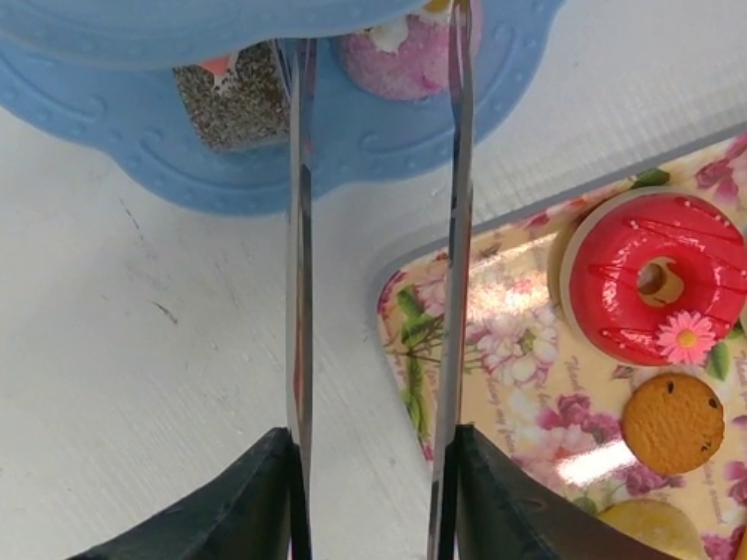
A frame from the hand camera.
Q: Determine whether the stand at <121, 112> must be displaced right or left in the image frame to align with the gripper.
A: right
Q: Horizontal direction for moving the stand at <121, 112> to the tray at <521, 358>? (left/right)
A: right
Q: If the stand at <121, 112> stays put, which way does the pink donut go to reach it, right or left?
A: left
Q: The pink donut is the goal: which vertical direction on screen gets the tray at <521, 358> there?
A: up
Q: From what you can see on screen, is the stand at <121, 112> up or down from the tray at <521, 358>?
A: up
